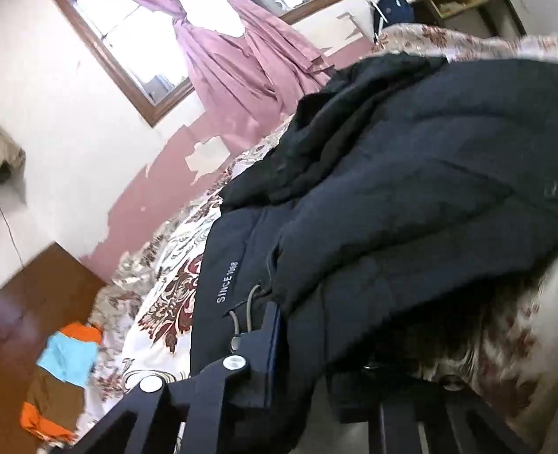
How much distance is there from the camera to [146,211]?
1.49m

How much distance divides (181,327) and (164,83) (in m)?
1.48

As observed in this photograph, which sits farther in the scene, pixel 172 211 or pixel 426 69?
pixel 172 211

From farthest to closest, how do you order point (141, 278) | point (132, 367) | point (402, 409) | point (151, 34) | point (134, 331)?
point (151, 34)
point (141, 278)
point (134, 331)
point (132, 367)
point (402, 409)

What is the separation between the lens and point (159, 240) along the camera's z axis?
1.07 metres

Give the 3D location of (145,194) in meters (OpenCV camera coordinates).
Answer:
(-0.775, -0.193, 1.457)

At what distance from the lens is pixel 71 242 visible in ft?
4.92

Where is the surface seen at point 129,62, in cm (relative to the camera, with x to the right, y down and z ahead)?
(-88.4, -96.0, 121.3)

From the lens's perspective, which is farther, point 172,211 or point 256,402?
point 172,211

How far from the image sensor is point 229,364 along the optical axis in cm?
7.8

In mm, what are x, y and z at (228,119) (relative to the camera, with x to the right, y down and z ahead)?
(-266, -552, 1322)

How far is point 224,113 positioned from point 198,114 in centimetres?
15.2

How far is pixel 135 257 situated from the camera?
3.711ft

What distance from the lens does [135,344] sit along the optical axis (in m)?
0.28

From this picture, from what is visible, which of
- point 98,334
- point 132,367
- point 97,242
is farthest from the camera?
point 97,242

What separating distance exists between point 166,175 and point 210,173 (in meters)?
0.26

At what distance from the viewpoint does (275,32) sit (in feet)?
3.78

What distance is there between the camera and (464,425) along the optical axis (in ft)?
0.15

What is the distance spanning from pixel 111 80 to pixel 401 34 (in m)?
1.53

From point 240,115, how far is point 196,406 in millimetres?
1406

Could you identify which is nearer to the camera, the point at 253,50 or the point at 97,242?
the point at 253,50

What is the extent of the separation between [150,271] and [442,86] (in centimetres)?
104.1

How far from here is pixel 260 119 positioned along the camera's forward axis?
131.7cm
